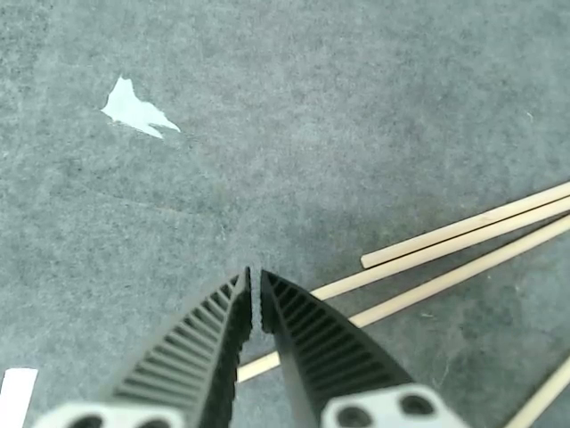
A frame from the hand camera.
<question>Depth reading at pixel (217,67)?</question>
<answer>15.5 centimeters</answer>
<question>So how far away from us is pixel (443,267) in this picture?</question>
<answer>16.3 centimeters</answer>
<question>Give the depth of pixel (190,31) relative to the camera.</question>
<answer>15.5 centimeters</answer>
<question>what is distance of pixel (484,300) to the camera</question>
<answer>16.5 centimeters</answer>
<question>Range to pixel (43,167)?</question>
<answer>15.4 centimeters</answer>
